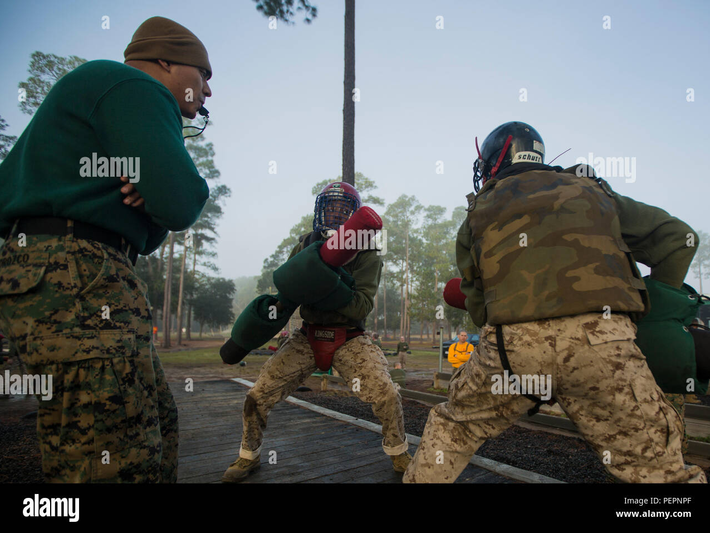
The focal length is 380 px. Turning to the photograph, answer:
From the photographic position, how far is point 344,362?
323cm

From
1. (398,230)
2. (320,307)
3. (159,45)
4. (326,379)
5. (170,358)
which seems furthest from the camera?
(398,230)

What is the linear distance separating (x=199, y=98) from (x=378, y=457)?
3096 millimetres

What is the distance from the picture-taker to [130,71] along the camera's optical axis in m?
1.57

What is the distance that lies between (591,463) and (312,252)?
3.80 meters

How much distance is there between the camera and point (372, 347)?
134 inches

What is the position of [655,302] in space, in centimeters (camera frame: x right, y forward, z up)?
(163, 202, -20)

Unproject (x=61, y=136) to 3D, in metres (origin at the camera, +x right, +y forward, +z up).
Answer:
(-1.17, 1.51, 0.52)

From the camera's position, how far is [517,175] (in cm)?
218

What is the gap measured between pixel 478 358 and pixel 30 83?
30.0m

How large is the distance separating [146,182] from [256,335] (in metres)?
1.69

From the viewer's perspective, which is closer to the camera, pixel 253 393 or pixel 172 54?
pixel 172 54

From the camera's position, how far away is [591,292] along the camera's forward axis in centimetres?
179

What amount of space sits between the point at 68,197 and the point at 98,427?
855mm

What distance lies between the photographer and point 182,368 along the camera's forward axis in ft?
49.5

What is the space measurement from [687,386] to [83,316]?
9.09ft

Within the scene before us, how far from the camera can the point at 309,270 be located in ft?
8.28

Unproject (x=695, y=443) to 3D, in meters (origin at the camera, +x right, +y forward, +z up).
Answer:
(3.93, 4.30, -2.04)

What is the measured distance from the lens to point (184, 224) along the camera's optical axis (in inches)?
60.7

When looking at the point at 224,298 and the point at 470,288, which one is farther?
the point at 224,298

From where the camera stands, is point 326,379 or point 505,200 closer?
point 505,200

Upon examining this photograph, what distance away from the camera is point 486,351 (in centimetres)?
204

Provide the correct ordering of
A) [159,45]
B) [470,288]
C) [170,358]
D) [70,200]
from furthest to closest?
[170,358] > [470,288] > [159,45] > [70,200]
